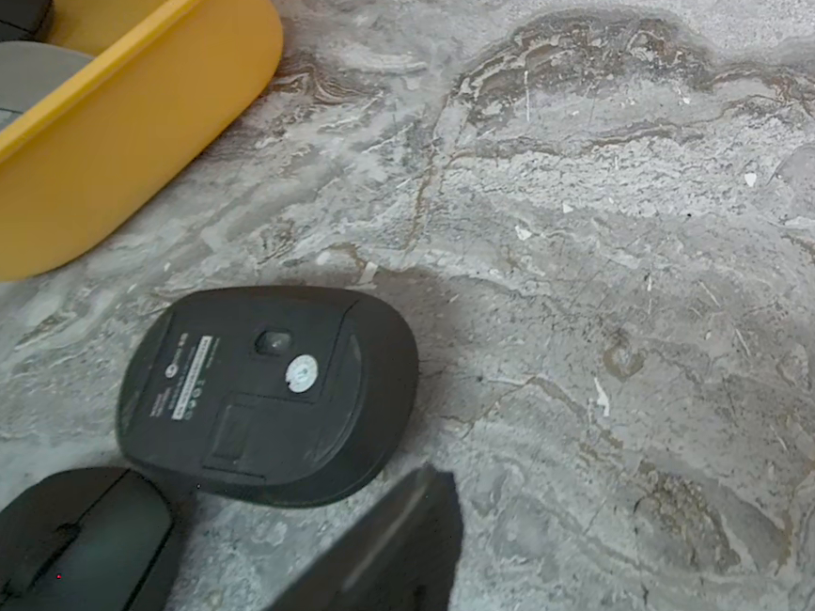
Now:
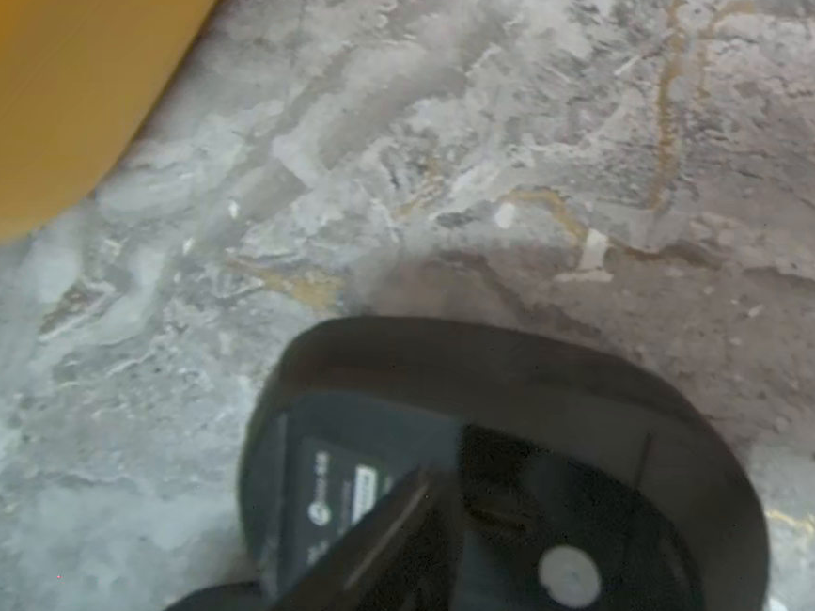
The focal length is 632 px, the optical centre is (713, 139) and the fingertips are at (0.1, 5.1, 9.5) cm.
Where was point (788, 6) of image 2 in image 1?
[488, 153]
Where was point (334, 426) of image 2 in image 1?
[196, 320]
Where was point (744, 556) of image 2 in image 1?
[400, 367]
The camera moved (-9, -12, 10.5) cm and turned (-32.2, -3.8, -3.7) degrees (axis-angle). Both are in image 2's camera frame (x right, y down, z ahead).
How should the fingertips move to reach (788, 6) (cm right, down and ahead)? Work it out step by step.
Same point in image 1: (488, 153)
Lens distortion: small
Corrected for the turn = (488, 153) rotated by (32.2, 3.8, 3.7) degrees = (514, -252)
Parallax in x = 514 − 788 = -274 px
Pixels from centre = 514 − 713 = -199 px
Depth = (focal length × move right − pixels from centre × move ahead) ÷ parallax = (632 × (-9) − (-199) × 10.5) ÷ (-274) = (-5688 − (-2089.5)) ÷ (-274) = -3598.5 ÷ (-274) = 13.1 cm
Right of the camera ≈ 1.6 cm
Down from the camera ≈ -2.6 cm
From the fingertips = (right, down, depth) − fingertips = (1.6, -2.6, 13.1) − (0.1, 5.1, 9.5) = (1.5, -7.7, 3.6) cm
If I closed now, would that point be between the fingertips? no
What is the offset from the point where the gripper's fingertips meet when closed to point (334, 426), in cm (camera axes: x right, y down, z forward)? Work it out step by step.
Same point in image 1: (196, 320)
Lens distortion: small
Corrected for the turn = (196, 320) rotated by (32.2, 3.8, 3.7) degrees = (257, -77)
Parallax in y = -77 − 426 = -503 px
Pixels from centre = -77 − 139 = -216 px
Depth = (focal length × move down − pixels from centre × move ahead) ÷ parallax = (632 × (-12) − (-216) × 10.5) ÷ (-503) = (-7584 − (-2268)) ÷ (-503) = -5316 ÷ (-503) = 10.6 cm
Right of the camera ≈ -6.3 cm
Down from the camera ≈ 4.5 cm
From the fingertips = (right, down, depth) − fingertips = (-6.3, 4.5, 10.6) − (0.1, 5.1, 9.5) = (-6.4, -0.6, 1.1) cm
If I closed now, would that point be between the fingertips? no
